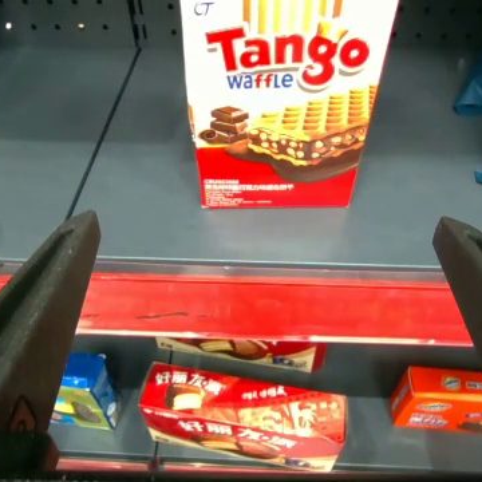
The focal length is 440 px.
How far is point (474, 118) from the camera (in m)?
0.353
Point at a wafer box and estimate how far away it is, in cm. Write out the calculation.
Location: (280, 99)
Edge pixels: (188, 104), (374, 104)
Size in pixels = 374 − 188 = 186 px
True size ≈ 9.8 cm
Distance from the camera = focal length × true size / size in pixels = 440 × 9.8 / 186 = 23.2 cm
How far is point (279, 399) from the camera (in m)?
0.498
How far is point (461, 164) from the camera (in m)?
0.314
